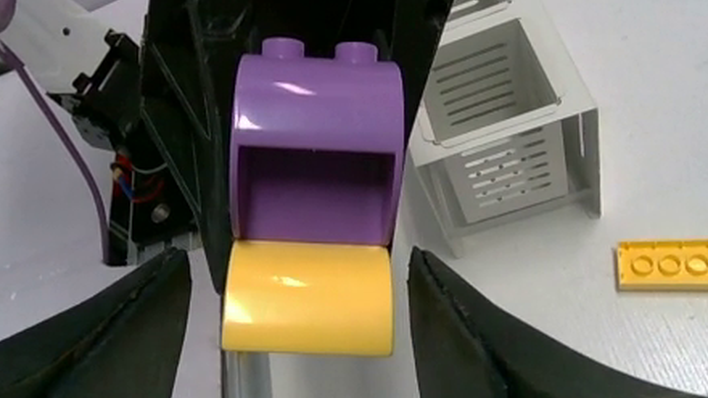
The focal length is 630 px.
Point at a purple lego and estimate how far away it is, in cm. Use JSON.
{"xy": [316, 176], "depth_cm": 12.7}
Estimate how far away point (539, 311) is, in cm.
43.3
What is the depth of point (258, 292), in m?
0.119
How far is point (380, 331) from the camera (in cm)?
11.8
